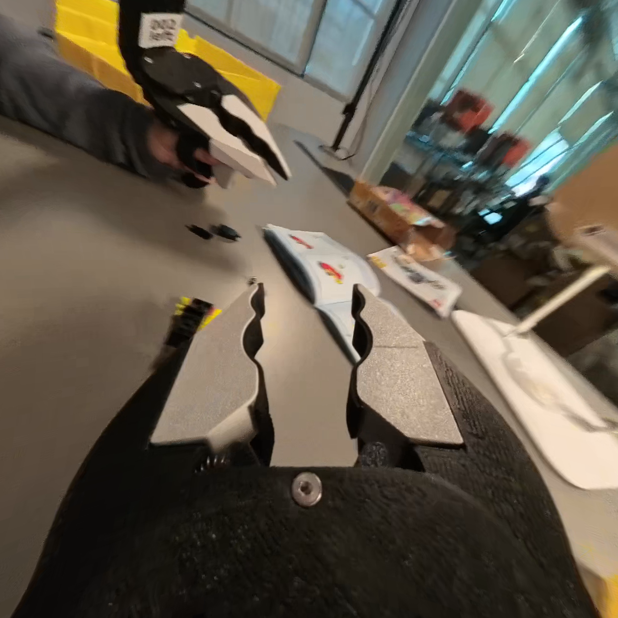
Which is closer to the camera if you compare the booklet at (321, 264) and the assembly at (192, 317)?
the assembly
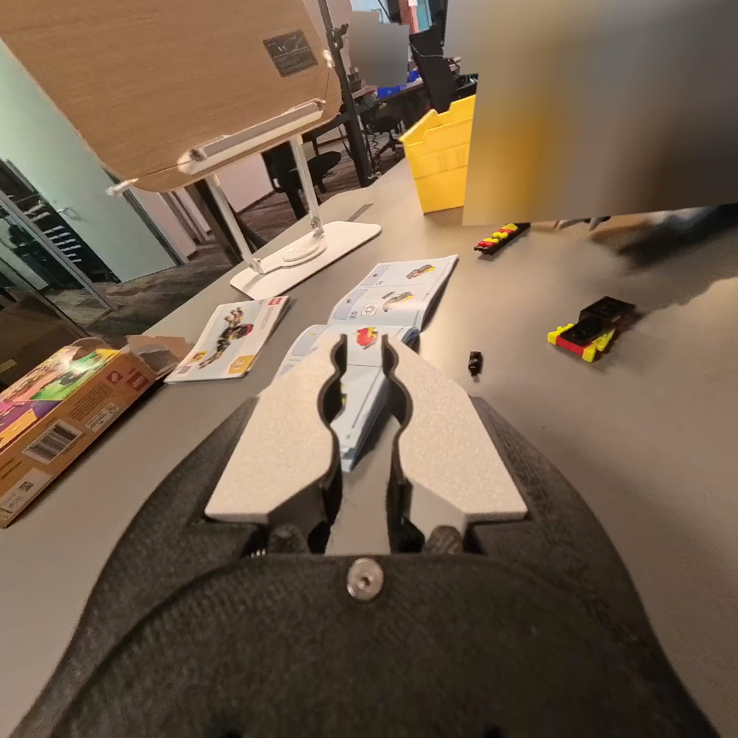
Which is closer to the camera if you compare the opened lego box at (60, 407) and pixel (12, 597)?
pixel (12, 597)
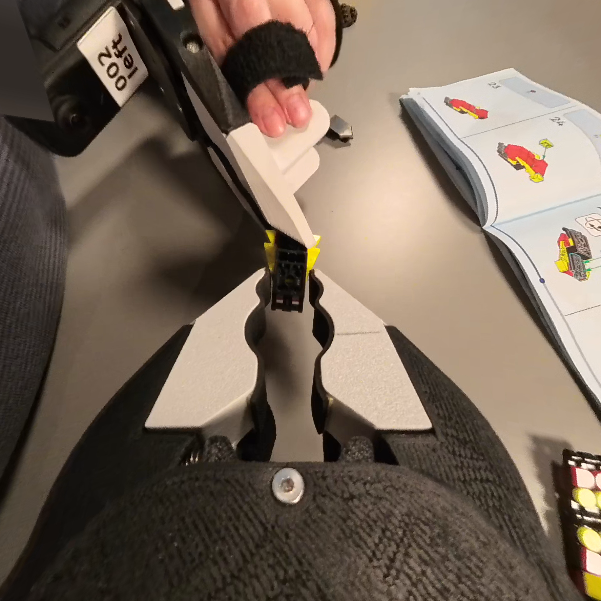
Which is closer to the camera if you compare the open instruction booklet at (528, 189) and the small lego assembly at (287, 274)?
the small lego assembly
